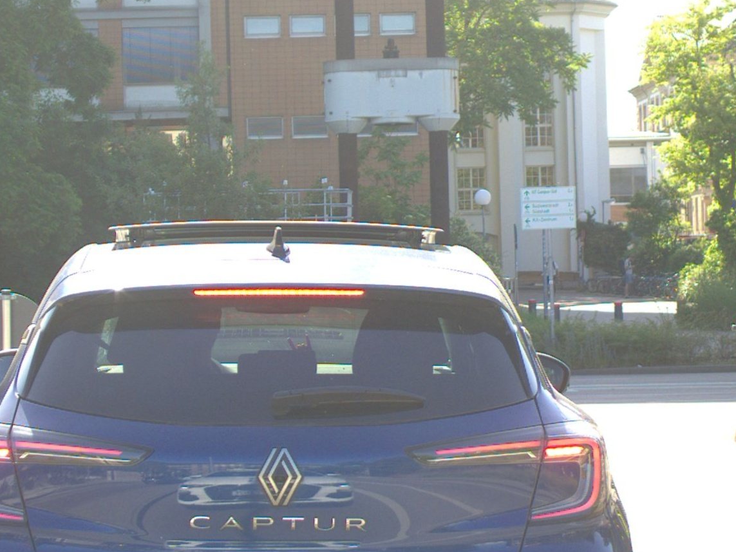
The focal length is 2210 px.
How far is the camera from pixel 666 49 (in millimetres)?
79283

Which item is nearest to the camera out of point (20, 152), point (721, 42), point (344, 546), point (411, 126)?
point (344, 546)

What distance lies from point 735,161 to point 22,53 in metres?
31.7

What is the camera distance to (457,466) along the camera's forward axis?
4.94m

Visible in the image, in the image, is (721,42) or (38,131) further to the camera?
(721,42)

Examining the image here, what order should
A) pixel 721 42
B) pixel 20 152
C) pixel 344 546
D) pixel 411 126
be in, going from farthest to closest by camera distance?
pixel 721 42, pixel 411 126, pixel 20 152, pixel 344 546

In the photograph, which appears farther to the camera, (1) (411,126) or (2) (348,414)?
(1) (411,126)

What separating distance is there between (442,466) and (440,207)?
205 ft

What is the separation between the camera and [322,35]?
7951 cm

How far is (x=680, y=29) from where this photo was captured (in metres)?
79.2

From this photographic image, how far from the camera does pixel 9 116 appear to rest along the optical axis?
52.5m

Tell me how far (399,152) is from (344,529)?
210ft

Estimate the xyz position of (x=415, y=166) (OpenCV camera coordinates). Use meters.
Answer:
(1.48, -3.40, 69.14)

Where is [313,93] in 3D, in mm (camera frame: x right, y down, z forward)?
(-1976, -6526, 79507)

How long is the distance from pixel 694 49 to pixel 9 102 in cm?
3342

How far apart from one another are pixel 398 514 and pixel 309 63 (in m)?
75.1

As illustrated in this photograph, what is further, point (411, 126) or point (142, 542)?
point (411, 126)

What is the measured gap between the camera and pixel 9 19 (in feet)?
177

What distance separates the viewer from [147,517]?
193 inches

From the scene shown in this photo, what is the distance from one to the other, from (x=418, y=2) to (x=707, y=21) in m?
10.4

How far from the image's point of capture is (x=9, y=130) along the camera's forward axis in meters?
52.4

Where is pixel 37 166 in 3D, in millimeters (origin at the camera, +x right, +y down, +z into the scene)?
(-8294, -2730, 55214)

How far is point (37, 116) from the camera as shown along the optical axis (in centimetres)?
5287
